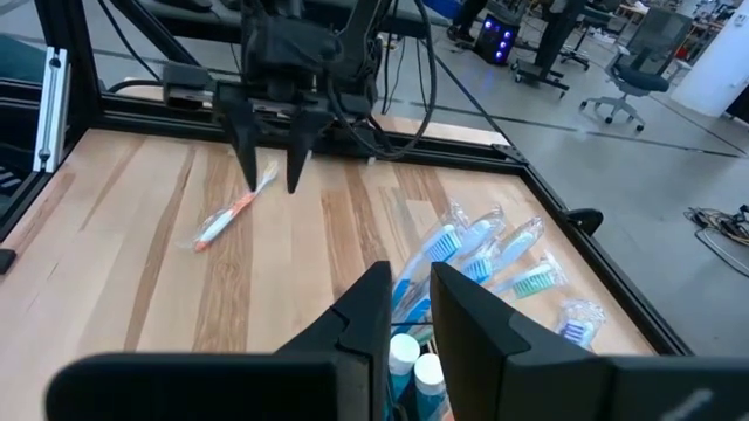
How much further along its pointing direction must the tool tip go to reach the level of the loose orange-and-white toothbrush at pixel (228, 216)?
13 inches
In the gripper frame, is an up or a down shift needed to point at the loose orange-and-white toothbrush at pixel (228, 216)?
down
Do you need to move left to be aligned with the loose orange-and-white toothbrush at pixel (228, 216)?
yes
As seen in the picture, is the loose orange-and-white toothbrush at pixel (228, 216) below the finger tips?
no
